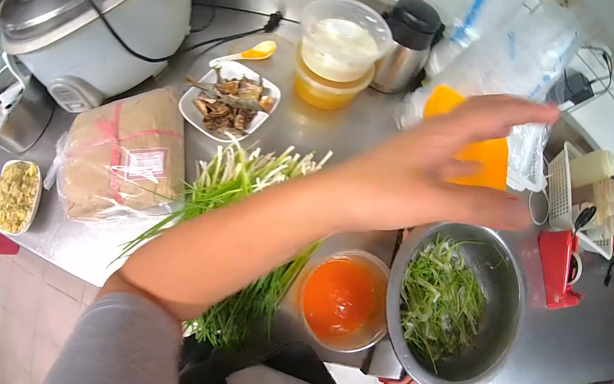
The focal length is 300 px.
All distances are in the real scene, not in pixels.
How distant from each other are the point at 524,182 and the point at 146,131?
73.2 cm

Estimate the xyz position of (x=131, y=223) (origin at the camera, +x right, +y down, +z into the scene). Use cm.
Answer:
(-30.3, 4.7, 45.3)

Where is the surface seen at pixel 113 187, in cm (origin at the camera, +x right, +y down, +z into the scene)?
(-29.6, -1.6, 39.0)

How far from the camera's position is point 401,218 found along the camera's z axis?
15.1cm

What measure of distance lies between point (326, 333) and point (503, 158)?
1.302 feet

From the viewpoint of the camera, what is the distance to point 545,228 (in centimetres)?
61.3

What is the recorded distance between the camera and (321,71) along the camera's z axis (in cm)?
46.9

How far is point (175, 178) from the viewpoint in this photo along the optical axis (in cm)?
42.7

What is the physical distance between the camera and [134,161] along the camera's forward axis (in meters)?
0.40

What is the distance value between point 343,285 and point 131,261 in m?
0.34

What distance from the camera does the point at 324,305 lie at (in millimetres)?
464

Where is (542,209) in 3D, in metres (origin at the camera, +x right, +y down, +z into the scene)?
(0.637, 0.022, 0.624)

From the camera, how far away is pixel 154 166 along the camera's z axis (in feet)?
1.35

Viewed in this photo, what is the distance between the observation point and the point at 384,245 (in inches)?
19.91

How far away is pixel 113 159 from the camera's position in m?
0.39
